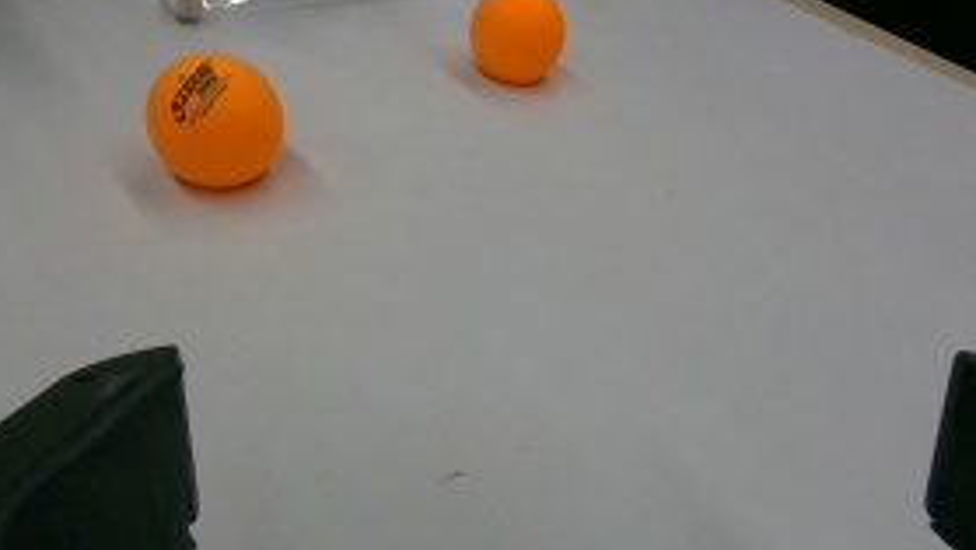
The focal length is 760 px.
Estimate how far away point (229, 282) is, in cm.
21.0
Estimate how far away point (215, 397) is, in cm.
18.0
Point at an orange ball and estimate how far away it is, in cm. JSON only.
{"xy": [215, 117], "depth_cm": 21.5}
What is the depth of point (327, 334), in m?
0.201
